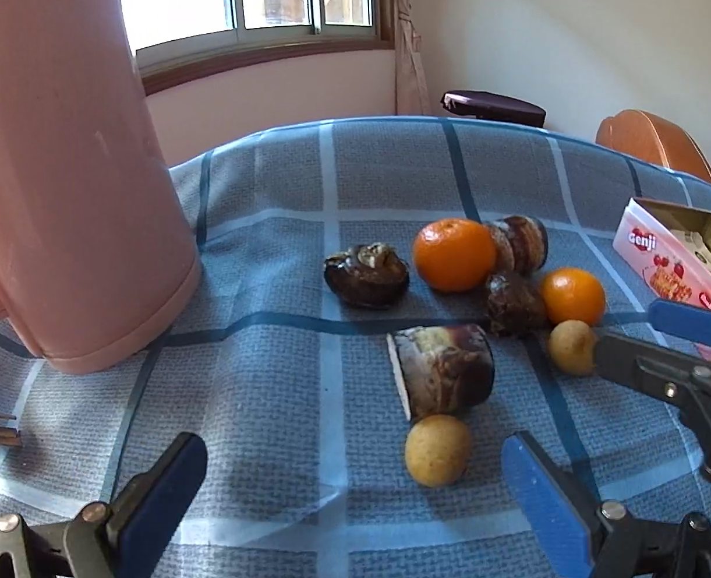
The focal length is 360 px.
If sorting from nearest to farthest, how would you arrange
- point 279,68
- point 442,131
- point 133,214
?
1. point 133,214
2. point 442,131
3. point 279,68

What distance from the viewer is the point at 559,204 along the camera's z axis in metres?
0.27

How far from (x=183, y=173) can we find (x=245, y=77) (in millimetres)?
1034

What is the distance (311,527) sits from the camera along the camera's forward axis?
101mm

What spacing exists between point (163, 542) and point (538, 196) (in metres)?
0.33

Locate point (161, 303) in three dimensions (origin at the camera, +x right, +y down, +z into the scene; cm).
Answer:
(-11.1, 0.5, 18.2)

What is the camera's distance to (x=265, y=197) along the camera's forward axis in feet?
0.86

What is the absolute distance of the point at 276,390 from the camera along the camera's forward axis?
5.64 inches

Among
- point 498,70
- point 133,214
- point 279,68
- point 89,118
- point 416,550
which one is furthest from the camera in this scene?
point 498,70

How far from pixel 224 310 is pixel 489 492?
0.17 metres

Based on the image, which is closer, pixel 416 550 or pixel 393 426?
pixel 416 550

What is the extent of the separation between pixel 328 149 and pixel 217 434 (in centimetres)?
22.2

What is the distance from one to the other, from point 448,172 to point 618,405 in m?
0.21

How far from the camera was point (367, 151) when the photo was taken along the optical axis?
269 millimetres

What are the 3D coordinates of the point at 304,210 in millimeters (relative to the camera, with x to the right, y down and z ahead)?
(-37, -58, 257)

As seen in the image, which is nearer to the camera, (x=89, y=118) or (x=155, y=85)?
(x=89, y=118)

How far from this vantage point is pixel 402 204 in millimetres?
258

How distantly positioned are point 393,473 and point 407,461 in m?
0.01

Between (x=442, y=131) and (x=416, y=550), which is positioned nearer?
(x=416, y=550)

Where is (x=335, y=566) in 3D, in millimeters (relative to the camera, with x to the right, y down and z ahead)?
(-7, 89, 90)

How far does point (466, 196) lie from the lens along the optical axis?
26.5 cm

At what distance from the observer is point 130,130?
15.1 centimetres

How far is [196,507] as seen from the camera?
0.10m
